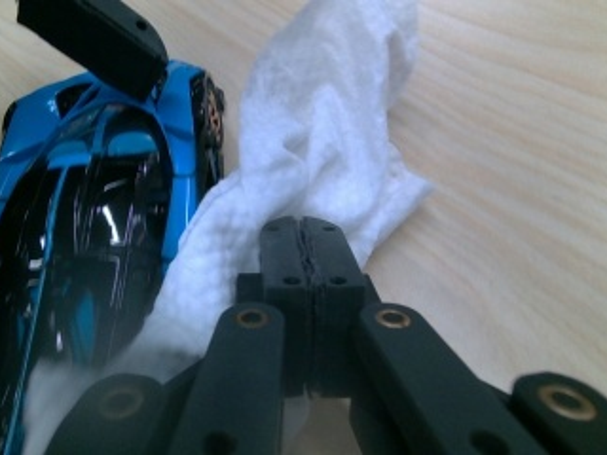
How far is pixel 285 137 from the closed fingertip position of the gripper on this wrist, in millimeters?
33

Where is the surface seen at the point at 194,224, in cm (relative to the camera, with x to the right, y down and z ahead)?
(-2.4, -0.1, 9.0)

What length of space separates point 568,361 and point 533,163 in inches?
2.27

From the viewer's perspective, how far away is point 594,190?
0.410ft

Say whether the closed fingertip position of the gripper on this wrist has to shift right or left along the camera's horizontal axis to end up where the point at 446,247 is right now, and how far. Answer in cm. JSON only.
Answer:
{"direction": "right", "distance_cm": 4.2}

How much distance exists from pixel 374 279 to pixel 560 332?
4.6 cm

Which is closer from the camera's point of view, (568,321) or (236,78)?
(568,321)

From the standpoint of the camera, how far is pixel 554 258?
0.116m

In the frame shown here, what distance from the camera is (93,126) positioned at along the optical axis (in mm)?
118

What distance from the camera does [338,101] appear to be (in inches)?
4.01

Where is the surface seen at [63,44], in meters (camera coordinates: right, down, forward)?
(-0.067, -0.051, 0.108)

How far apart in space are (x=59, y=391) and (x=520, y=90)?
159 mm

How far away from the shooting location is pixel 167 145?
0.371 ft

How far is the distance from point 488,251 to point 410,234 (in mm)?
21

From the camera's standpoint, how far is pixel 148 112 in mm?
120

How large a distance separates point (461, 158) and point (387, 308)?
83 millimetres

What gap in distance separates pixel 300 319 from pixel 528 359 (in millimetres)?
69

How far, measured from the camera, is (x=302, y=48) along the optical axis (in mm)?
105

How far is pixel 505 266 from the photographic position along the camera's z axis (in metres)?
0.116

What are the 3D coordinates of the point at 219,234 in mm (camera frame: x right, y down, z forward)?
(-18, 1, 86)

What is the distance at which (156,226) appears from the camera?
97mm

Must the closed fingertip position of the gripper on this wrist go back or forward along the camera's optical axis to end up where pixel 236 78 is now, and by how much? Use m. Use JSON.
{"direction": "forward", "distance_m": 0.044}

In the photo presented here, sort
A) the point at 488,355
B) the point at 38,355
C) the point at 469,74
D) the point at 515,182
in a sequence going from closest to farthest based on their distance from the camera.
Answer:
the point at 38,355
the point at 488,355
the point at 515,182
the point at 469,74

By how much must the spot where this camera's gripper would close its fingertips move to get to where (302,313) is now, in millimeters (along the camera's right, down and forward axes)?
(2, 7, -47)

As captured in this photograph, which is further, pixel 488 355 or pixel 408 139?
pixel 408 139

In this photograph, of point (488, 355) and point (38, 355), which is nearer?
point (38, 355)

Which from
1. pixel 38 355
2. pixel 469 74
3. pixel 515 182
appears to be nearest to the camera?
pixel 38 355
